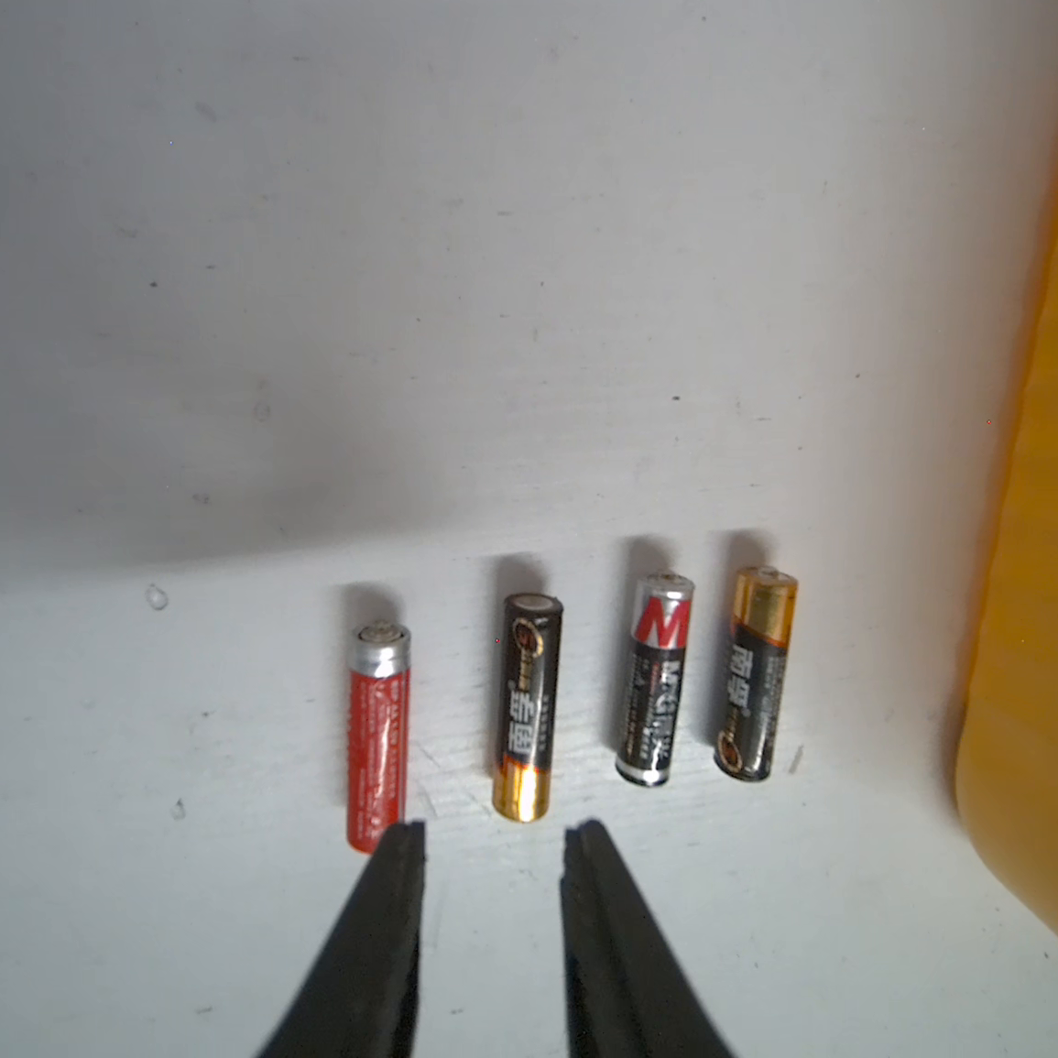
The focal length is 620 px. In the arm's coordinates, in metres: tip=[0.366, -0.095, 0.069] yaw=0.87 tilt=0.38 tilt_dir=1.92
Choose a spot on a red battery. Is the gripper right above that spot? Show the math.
Red battery: at (378, 730)
Where the gripper would land: (455, 685)
Offset right in the picture: about -0.019 m
Offset up in the picture: about -0.003 m
Picture right, in the arm's axes = (cos(yaw), sin(yaw)) = (cos(0.87), sin(0.87)) = (0.645, 0.764)
Picture up, in the arm's axes = (-sin(yaw), cos(yaw)) = (-0.764, 0.645)
Move = offset right * picture right + offset up * picture up = -0.019 * (0.645, 0.764) + (-0.003) * (-0.764, 0.645) = (-0.010, -0.016) m
New position = tip + move = (0.366, -0.095) + (-0.010, -0.016) = (0.356, -0.111) m
Distance to move = sqrt((-0.010)^2 + (-0.016)^2) = 0.019 m
Lined up (within 0.02 m)? 0.019 < 0.02, so yes
